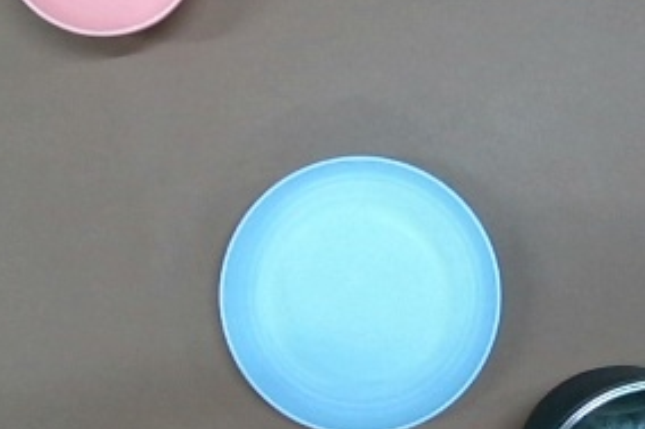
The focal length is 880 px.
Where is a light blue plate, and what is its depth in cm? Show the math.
Position in the image: (359, 273)
Edges: (221, 296), (500, 296)
Size in pixels = 500 − 221 = 279 px
True size ≈ 19.9 cm
Depth = focal length × true size ÷ size in pixels = 880 × 19.9 ÷ 279 = 62.8 cm
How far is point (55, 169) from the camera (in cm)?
63.5
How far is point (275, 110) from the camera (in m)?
0.635
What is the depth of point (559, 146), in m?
0.639
